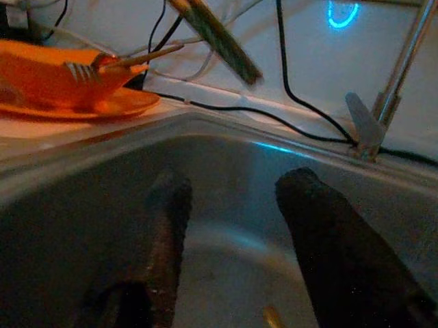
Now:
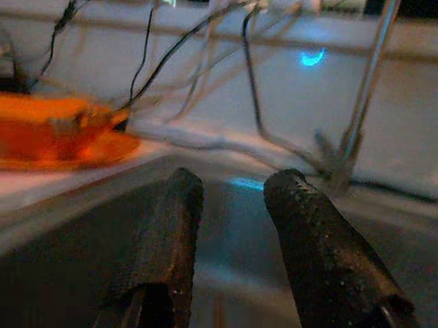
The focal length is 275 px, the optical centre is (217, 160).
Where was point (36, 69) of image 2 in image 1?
[51, 20]
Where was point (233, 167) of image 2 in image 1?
[255, 130]
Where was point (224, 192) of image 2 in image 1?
[245, 154]
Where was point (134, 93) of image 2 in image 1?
[153, 46]
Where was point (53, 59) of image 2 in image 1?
[67, 9]
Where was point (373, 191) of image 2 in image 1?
[403, 162]
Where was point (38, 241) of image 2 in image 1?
[57, 185]
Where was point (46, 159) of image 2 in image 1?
[63, 109]
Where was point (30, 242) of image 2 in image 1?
[49, 186]
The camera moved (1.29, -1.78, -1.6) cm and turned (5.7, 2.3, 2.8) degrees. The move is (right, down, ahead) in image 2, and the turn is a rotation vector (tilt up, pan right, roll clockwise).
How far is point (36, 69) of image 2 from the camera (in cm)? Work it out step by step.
Same point in image 1: (51, 20)
Lens distortion: small
Corrected for the turn = (51, 20) rotated by (-5.7, -2.3, -2.8) degrees = (37, 58)
Parallax in y = 58 − 69 = -11 px
Pixels from centre = 58 − 160 = -102 px
Depth = (focal length × move down − pixels from centre × move ahead) ÷ parallax = (275 × (-1.78) − (-102) × (-1.6)) ÷ (-11) = (-489.5 − 163.2) ÷ (-11) = -652.7 ÷ (-11) = 59.3 cm
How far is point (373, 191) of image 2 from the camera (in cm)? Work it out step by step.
Same point in image 1: (403, 162)
Lens distortion: small
Corrected for the turn = (403, 162) rotated by (-5.7, -2.3, -2.8) degrees = (389, 180)
Parallax in x = 389 − 373 = 16 px
Pixels from centre = 389 − 217 = 172 px
Depth = (focal length × move right − pixels from centre × move ahead) ÷ parallax = (275 × 1.29 − 172 × (-1.6)) ÷ 16 = (354.75 − (-275.2)) ÷ 16 = 629.95 ÷ 16 = 39.4 cm
